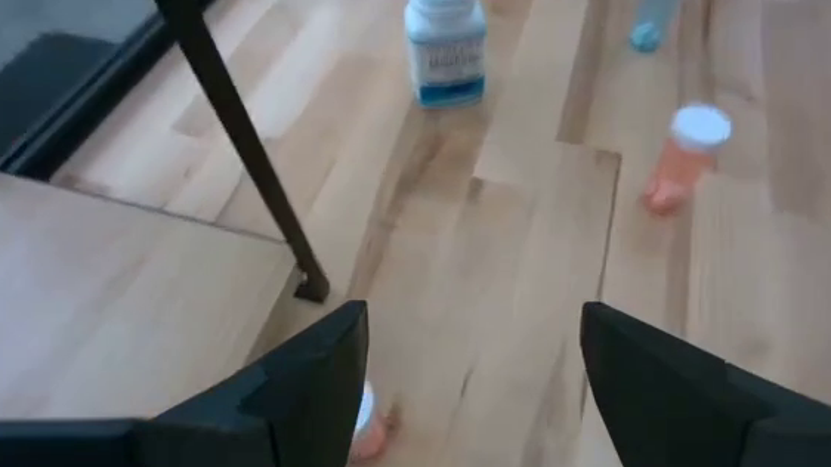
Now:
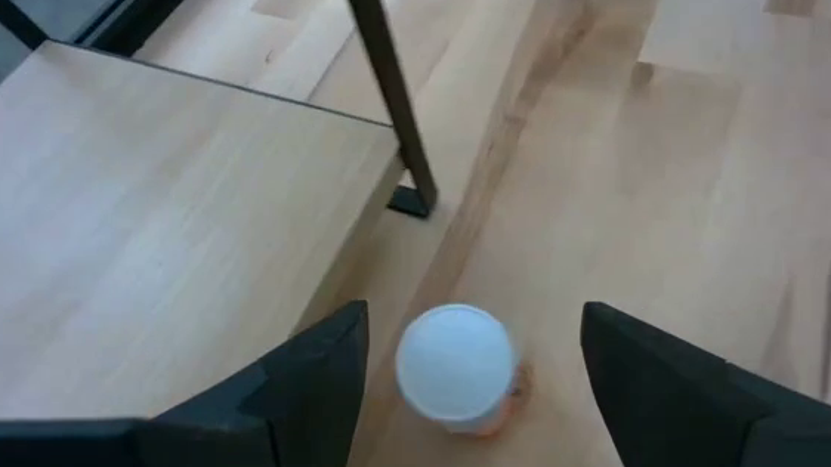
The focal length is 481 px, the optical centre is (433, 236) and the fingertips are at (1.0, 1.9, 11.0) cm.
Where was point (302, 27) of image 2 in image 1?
[213, 147]
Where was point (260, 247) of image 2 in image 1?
[196, 339]
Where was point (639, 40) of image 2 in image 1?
[473, 161]
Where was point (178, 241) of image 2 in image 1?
[127, 337]
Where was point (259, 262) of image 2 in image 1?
[196, 350]
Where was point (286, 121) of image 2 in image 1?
[208, 243]
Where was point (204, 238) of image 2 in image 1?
[151, 334]
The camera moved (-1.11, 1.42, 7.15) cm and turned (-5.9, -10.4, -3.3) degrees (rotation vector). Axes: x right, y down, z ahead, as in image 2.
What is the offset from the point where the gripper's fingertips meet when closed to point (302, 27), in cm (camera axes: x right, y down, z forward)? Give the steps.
Same point in image 1: (213, 147)
Lens distortion: small
Corrected for the turn = (213, 147) rotated by (5.9, 10.4, 3.3) degrees = (314, 92)
Shift in y = 92 - 27 = 65 px
Pixels from centre = 92 - 236 = -144 px
Depth = (focal length * move down - pixels from centre * move ahead) / shift = (481 * 1.42 - (-144) * 7.15) / 65 = (683.02 - (-1029.6)) / 65 = 1712.62 / 65 = 26.3 cm
Right of the camera ~ -7.2 cm
Down from the camera ~ -11.6 cm
From the fingertips = (right, down, depth) - fingertips = (-7.2, -11.6, 26.3) - (1.0, 1.9, 11.0) = (-8.2, -13.5, 15.3) cm
Would closing now pinch that exact spot? no
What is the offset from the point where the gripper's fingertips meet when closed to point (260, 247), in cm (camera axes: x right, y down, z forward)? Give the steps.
Same point in image 1: (196, 339)
Lens distortion: small, but there's too little parallax to triangulate reliably
Depth ~ 14.5 cm
Right of the camera = (x - centre x) * depth / focal length = (260 - 433) * 14.5 / 481 = -5.2 cm
Down from the camera = (y - centre y) * depth / focal length = (247 - 236) * 14.5 / 481 = 0.3 cm
From the fingertips = (right, down, depth) - fingertips = (-5.2, 0.3, 14.5) - (1.0, 1.9, 11.0) = (-6.2, -1.6, 3.5) cm
Would closing now pinch that exact spot? no
